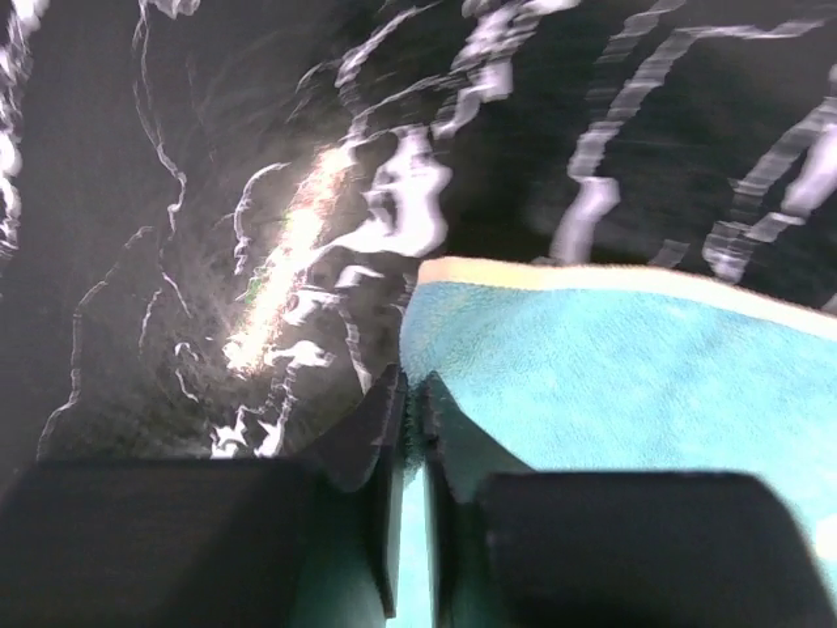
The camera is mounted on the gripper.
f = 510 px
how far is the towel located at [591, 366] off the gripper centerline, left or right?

right by 5.9 cm

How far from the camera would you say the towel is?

roughly 17.0 cm

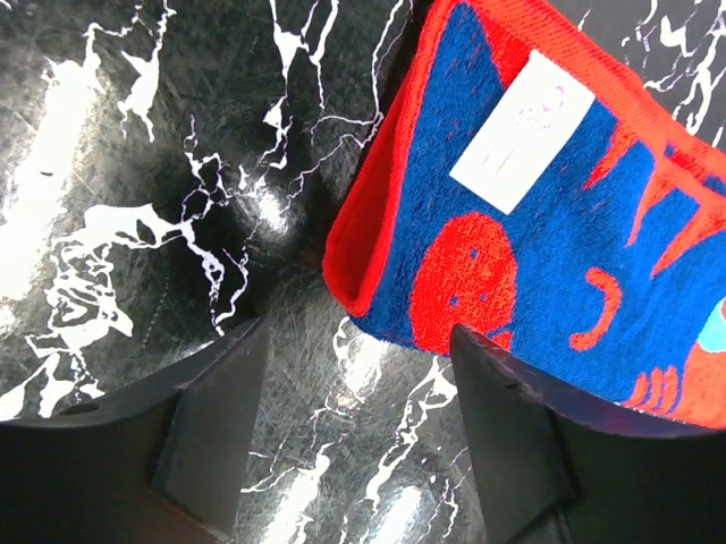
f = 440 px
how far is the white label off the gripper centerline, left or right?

right by 6.3 cm

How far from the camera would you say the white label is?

roughly 15.2 cm

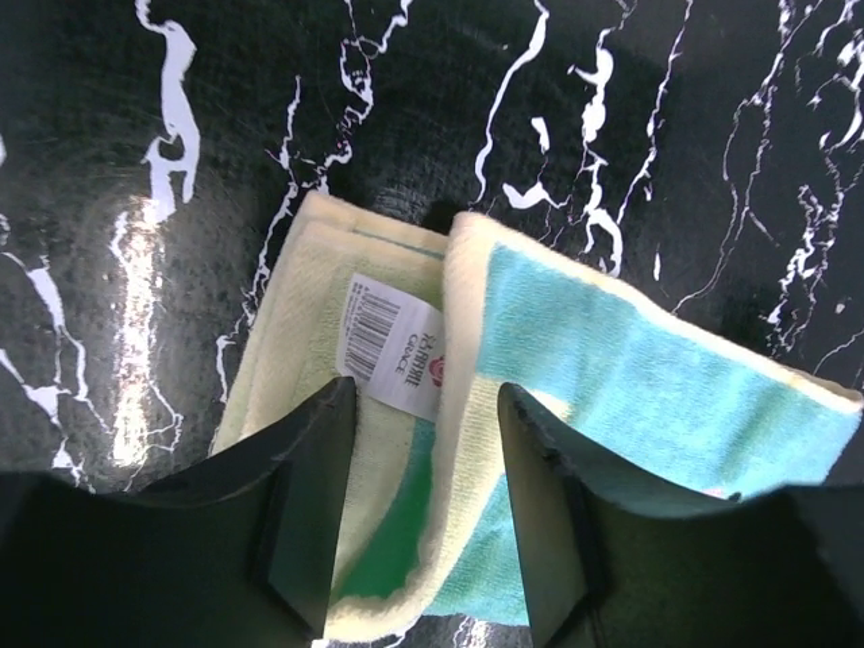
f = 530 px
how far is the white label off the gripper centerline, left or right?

left by 1.0 cm

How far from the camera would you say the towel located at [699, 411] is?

roughly 20.0 cm

